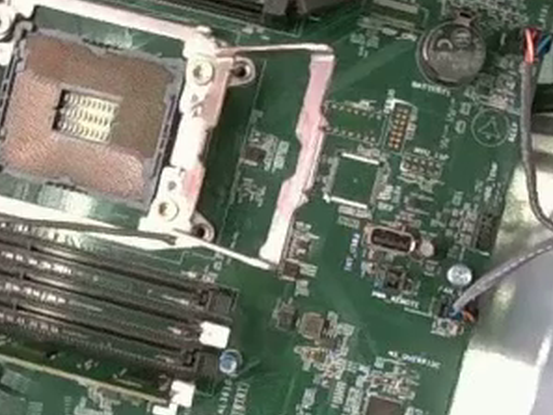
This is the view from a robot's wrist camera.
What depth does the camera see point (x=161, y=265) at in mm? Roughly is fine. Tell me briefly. The camera is separated from point (x=161, y=265) by 248 mm.
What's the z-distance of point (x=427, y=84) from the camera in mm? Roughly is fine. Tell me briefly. The image puts point (x=427, y=84) at a depth of 248 mm.
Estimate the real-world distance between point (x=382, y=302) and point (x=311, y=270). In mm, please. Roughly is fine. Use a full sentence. The vector from point (x=382, y=302) to point (x=311, y=270) has a length of 26 mm.
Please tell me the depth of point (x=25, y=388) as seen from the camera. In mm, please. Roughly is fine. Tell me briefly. Point (x=25, y=388) lies at roughly 250 mm from the camera.
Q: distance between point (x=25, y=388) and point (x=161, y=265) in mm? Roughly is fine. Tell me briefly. The 3D distance between point (x=25, y=388) and point (x=161, y=265) comes to 64 mm.
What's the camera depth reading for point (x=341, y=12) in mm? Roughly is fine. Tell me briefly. The scene depth at point (x=341, y=12) is 249 mm.
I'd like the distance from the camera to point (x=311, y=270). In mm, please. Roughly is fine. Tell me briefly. Along the camera's viewing axis, point (x=311, y=270) is 248 mm out.
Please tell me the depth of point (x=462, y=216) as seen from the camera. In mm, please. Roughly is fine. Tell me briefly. Along the camera's viewing axis, point (x=462, y=216) is 247 mm out.
